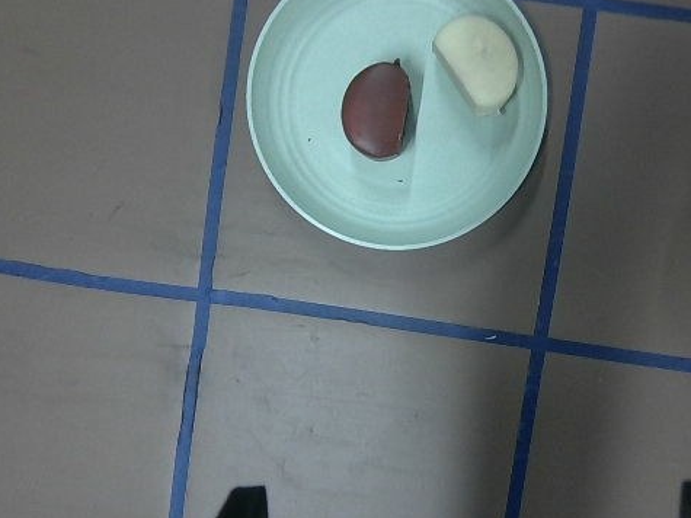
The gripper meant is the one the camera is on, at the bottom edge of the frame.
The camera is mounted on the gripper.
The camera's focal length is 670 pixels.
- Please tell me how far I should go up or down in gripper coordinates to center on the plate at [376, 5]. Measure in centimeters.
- Move 19.9 centimeters up.
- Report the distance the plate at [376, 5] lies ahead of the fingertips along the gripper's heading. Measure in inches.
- 12.7 inches ahead.
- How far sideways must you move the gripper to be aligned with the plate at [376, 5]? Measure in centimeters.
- Approximately 4.1 centimeters left.
